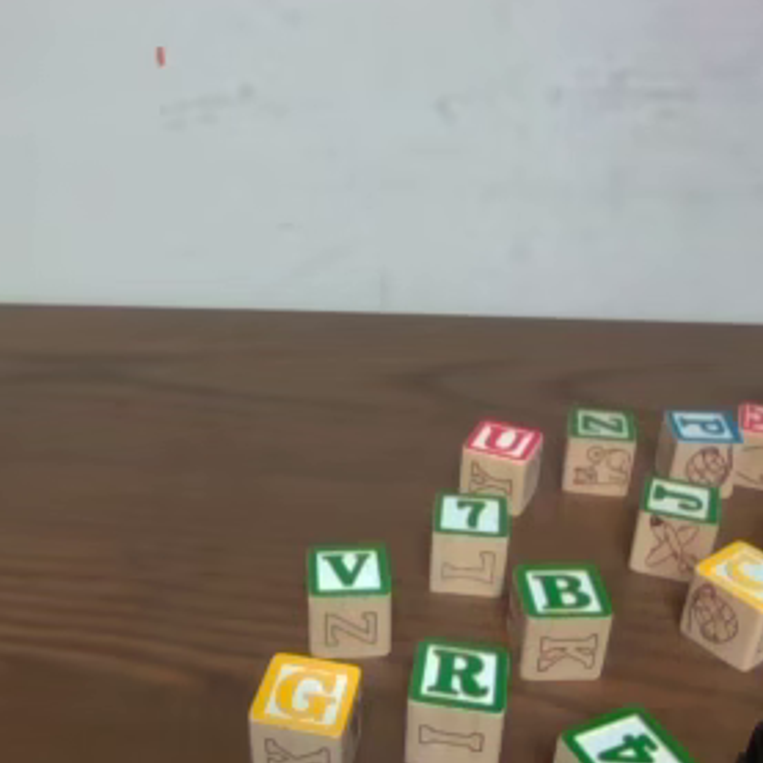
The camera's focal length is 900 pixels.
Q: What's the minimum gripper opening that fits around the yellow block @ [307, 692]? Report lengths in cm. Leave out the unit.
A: 3.0
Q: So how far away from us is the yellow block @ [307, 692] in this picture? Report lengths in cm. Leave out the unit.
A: 28.4
